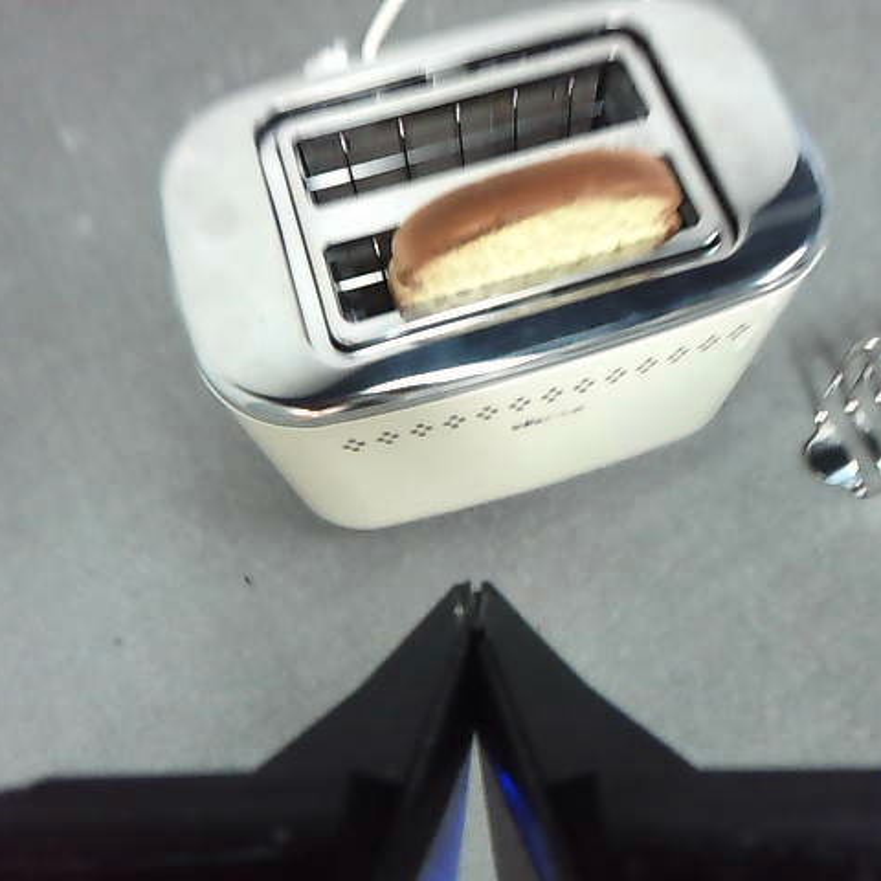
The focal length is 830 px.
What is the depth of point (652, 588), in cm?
44.4
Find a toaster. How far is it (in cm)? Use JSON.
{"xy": [391, 417], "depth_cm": 30.6}
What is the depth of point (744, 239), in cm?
30.9
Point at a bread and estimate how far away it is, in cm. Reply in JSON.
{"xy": [566, 215], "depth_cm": 28.6}
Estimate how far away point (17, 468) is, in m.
0.486
